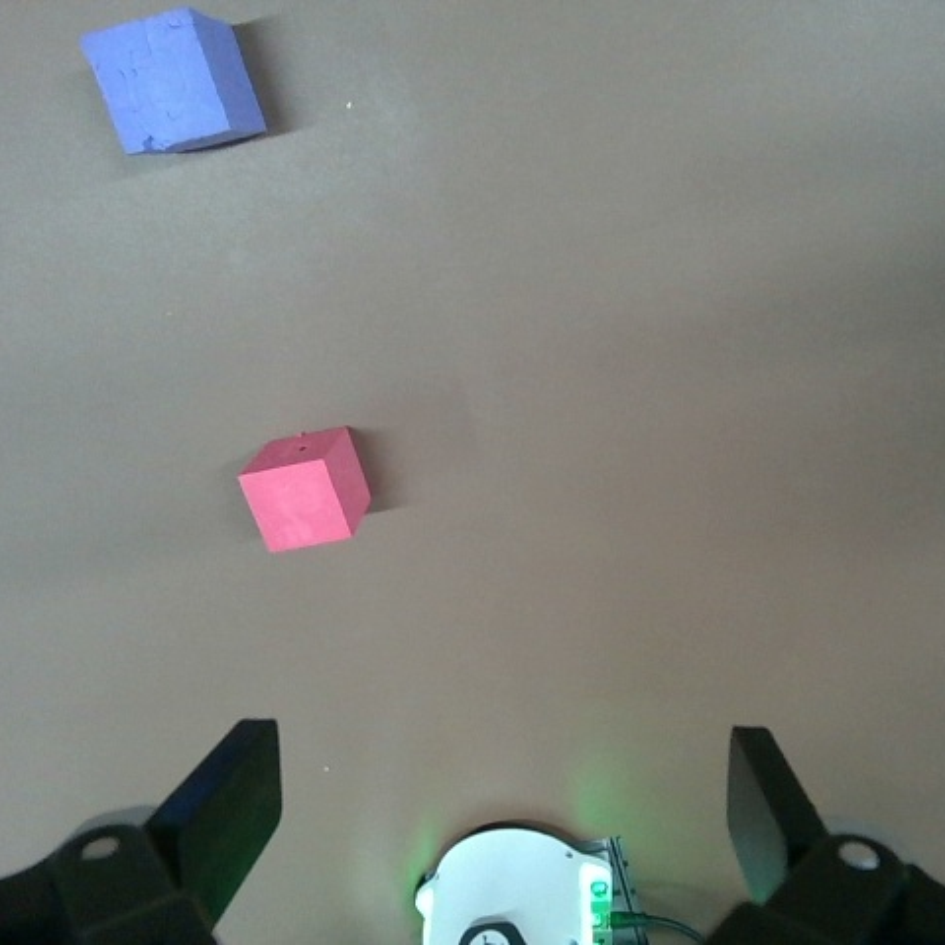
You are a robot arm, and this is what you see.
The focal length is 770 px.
Query: Is the gripper's horizontal pixel coordinate smaller or larger than the pinkish-red cube at [304, 483]'s, when x is measured from the left edge of the camera image?
Result: larger
Query: If the robot collected items in top-down order as shown in the photo, which of the pinkish-red cube at [304, 483] or the purple-blue cube at [174, 77] would be collected later?
Result: the pinkish-red cube
